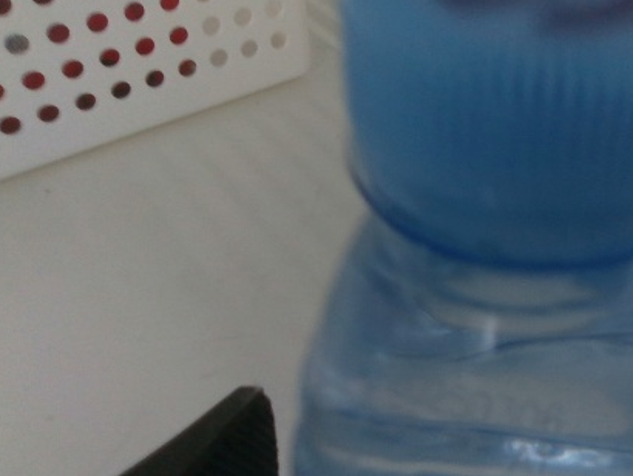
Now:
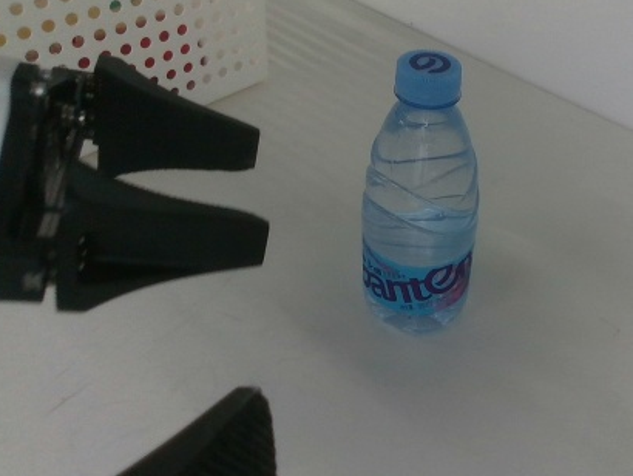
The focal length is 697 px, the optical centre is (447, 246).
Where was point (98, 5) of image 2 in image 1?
out of view
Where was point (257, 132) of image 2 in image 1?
moved
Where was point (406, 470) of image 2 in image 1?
out of view
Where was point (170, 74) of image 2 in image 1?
[111, 59]
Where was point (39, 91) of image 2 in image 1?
moved
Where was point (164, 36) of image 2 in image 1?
out of view
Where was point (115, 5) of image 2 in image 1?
out of view
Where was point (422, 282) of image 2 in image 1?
out of view
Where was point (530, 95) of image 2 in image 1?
out of view
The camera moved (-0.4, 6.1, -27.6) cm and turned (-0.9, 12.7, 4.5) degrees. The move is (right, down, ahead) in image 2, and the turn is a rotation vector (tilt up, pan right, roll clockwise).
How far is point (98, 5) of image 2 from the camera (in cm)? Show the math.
In image 1: out of view, so can't triangulate
Depth by eye ≈ 46.6 cm
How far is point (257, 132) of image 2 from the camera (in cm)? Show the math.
In image 1: it moved, so can't triangulate
Depth by eye ≈ 32.7 cm
